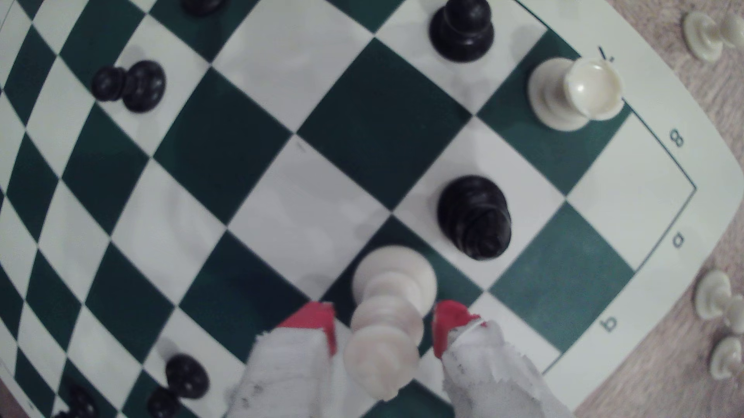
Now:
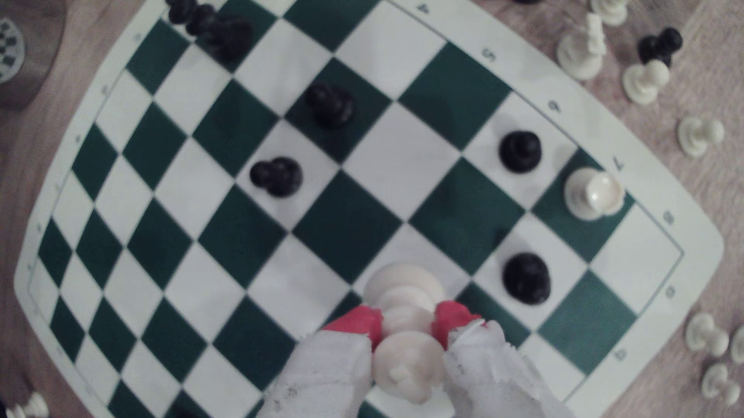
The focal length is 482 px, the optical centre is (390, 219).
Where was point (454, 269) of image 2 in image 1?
[366, 200]
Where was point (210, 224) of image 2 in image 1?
[72, 156]
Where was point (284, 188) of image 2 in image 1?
[142, 100]
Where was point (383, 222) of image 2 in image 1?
[265, 136]
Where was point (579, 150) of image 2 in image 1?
[549, 32]
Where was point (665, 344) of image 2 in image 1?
[668, 310]
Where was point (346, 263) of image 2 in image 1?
[219, 196]
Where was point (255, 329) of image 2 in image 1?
[124, 286]
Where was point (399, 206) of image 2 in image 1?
[286, 112]
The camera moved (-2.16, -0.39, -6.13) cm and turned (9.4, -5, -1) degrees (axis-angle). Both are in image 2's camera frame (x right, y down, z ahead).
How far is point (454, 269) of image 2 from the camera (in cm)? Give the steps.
In image 1: (366, 200)
Lens distortion: small
Corrected for the turn = (366, 200) rotated by (-9.4, 5, 1) degrees = (408, 279)
Parallax in x = 408 - 454 = -46 px
Pixels from centre = 408 - 390 = 18 px
Depth = (focal length * move right - pixels from centre * move ahead) / parallax = (482 * (-2.16) - 18 * (-6.13)) / (-46) = (-1041.12 - (-110.34)) / (-46) = -930.78 / (-46) = 20.2 cm
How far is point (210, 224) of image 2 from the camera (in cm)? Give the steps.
In image 1: (72, 156)
Lens distortion: too large to triangulate
Depth ~ 21.3 cm
